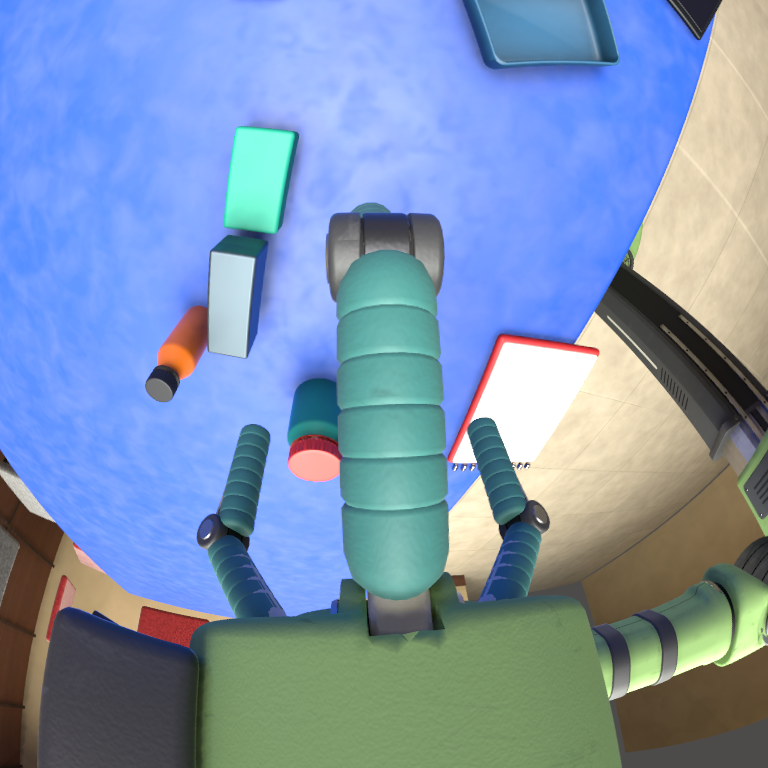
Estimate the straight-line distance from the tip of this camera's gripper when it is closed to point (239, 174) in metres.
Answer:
0.220

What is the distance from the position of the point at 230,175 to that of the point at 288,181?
1.95 inches

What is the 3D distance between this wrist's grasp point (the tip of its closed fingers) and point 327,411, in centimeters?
24.0

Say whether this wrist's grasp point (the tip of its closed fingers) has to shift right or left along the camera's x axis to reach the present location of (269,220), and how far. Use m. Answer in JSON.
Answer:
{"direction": "left", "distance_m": 0.089}

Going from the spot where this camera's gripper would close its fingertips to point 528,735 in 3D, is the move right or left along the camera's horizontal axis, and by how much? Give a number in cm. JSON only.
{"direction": "right", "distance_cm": 2.2}

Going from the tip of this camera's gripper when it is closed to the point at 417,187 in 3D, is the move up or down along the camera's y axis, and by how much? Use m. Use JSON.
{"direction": "up", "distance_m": 0.171}

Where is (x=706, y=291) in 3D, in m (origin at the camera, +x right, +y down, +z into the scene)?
(1.609, -0.461, 1.159)

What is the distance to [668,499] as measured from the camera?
9.167 ft

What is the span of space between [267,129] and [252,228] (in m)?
0.085

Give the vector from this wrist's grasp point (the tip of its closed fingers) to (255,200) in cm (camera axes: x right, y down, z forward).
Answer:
(-9.9, -14.7, 11.2)

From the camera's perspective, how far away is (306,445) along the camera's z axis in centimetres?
32.9

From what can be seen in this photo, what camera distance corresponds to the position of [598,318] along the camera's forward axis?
124.8 cm

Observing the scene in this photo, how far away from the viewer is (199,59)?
0.170 m

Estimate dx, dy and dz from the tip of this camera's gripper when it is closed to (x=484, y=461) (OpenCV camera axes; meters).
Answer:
(0.046, 0.033, 0.002)

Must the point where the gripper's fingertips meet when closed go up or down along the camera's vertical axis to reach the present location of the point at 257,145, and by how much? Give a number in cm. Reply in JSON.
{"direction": "up", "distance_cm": 18.3}

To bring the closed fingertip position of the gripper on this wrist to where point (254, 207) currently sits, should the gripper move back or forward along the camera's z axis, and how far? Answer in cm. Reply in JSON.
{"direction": "forward", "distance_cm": 11.6}

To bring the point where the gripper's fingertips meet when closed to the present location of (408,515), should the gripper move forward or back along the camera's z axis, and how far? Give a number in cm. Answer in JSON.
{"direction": "back", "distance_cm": 9.4}

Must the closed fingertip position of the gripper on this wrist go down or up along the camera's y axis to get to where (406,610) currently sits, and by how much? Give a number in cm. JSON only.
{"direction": "down", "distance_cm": 3.1}

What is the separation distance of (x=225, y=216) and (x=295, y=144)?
0.083 metres

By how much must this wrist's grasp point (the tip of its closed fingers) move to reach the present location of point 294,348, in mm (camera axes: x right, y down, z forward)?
(-93, -37, 244)
